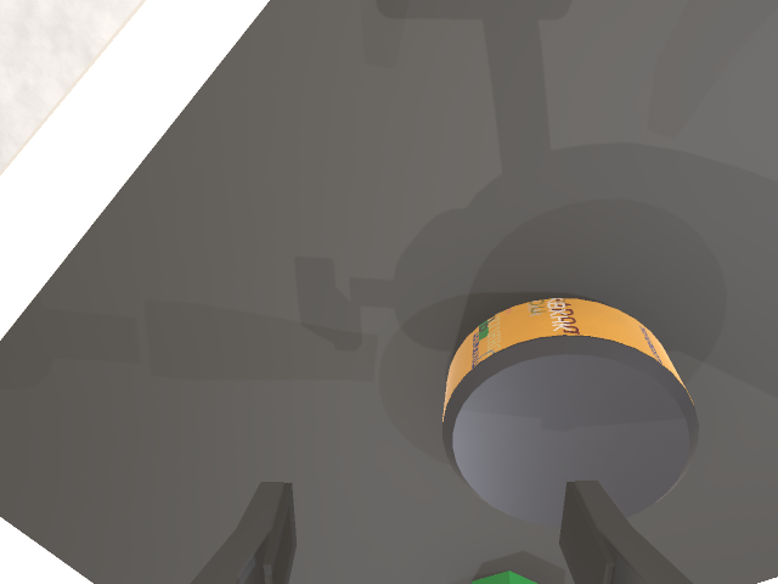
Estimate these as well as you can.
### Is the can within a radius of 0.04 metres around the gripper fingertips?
nope

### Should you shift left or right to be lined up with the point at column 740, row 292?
right

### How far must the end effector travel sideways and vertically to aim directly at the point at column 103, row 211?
0.124 metres left, 0.061 metres up

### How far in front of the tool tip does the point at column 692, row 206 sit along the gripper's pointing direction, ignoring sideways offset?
0.060 metres

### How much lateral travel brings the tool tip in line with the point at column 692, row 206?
0.088 metres right

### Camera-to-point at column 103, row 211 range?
0.207 metres

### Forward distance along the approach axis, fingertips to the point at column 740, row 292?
0.061 metres

